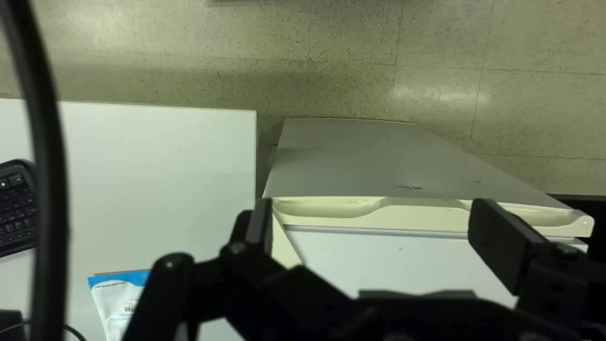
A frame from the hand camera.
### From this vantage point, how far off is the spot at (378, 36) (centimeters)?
108.8 centimeters or so.

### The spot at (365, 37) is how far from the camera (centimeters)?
The depth is 108.9 centimeters.

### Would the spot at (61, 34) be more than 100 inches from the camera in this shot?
no

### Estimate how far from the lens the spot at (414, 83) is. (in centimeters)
112.6 centimeters from the camera.

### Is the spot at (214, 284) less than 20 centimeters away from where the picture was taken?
yes

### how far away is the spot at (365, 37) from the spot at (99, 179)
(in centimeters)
Looks like 86.8 centimeters.

